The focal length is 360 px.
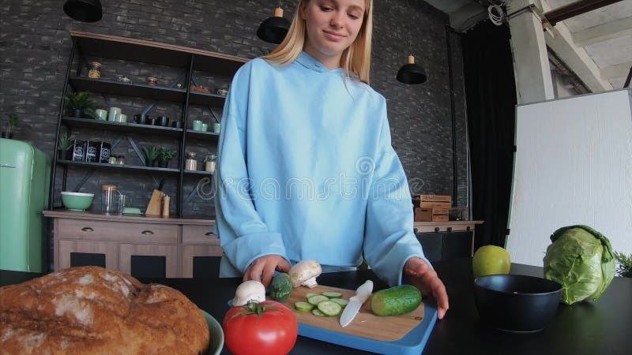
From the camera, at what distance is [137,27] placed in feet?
14.0

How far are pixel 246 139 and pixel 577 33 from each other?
6.91 m

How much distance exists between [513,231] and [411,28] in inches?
169

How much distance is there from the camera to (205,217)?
4176mm

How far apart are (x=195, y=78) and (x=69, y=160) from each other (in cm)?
168

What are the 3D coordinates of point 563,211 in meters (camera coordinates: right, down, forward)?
(2.40, 0.33, 3.49)

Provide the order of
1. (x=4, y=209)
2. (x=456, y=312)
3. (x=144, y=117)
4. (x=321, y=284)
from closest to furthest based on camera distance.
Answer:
(x=456, y=312)
(x=321, y=284)
(x=4, y=209)
(x=144, y=117)

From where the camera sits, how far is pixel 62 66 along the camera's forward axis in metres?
4.01

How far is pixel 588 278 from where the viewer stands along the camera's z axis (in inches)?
34.5

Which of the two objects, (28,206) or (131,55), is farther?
(131,55)

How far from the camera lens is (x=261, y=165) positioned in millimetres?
1130

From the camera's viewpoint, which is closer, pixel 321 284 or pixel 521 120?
pixel 321 284

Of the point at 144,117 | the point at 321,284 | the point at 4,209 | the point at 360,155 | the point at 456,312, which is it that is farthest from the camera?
the point at 144,117

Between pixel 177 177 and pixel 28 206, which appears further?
pixel 177 177

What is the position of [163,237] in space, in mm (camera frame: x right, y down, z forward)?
(-1476, 584, 3477)

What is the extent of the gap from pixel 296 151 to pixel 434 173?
19.4ft

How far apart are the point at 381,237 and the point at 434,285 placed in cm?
36

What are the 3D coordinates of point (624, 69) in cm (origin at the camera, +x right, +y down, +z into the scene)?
(531, -186, 620)

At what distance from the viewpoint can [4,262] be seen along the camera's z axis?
323 cm

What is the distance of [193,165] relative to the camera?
13.6 feet

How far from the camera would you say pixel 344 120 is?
1192 millimetres

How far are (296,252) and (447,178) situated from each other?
6.18 m

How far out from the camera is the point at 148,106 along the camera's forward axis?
4293 mm
